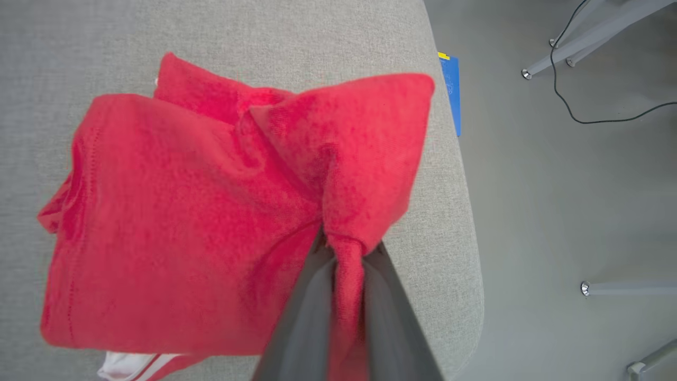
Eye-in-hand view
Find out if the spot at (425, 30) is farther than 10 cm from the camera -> Yes
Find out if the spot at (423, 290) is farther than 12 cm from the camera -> Yes
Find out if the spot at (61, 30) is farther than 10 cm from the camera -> Yes
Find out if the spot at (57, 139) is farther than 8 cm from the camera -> Yes
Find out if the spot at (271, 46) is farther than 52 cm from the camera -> No
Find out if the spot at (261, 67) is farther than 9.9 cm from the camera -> Yes
